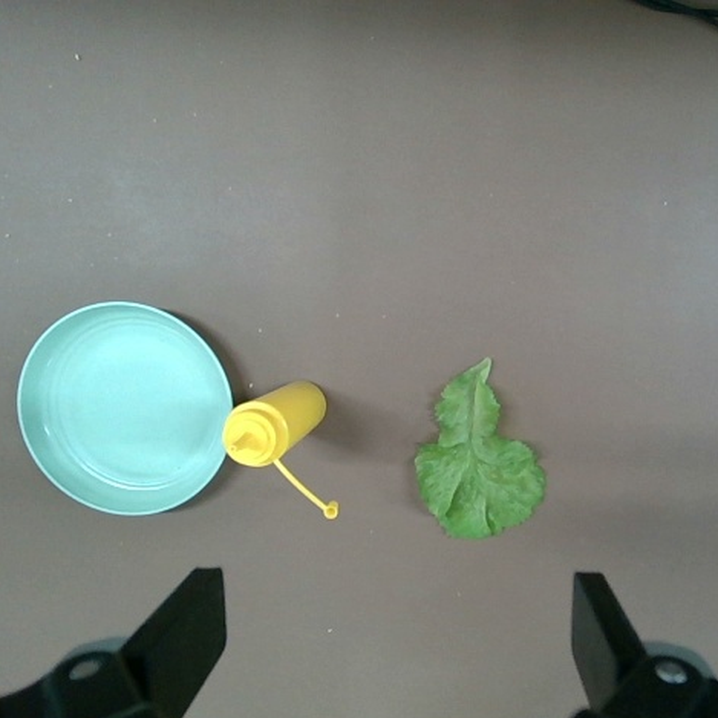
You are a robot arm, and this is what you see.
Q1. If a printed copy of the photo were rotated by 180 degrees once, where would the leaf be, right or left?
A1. Left

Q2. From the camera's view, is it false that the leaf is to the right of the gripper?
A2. No

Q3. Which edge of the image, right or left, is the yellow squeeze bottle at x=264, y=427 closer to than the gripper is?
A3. Left

